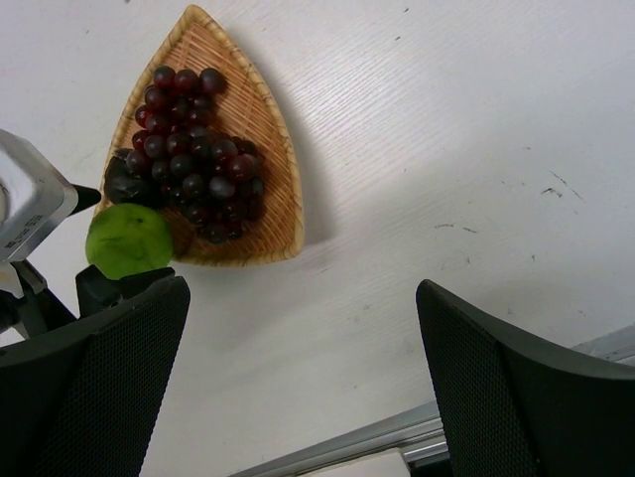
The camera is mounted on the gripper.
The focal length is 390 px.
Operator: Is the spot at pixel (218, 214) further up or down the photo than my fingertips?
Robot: In the photo, the spot at pixel (218, 214) appears further up.
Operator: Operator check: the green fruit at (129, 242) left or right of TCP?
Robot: Pretty sure it's left.
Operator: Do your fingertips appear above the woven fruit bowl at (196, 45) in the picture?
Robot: No.
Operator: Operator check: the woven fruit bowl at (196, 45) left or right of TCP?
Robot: Pretty sure it's left.
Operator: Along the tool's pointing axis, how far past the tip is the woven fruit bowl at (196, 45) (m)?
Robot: 0.264 meters from the fingertips.
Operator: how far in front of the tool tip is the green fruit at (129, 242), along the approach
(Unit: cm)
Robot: 11.1 centimeters in the pointing direction.
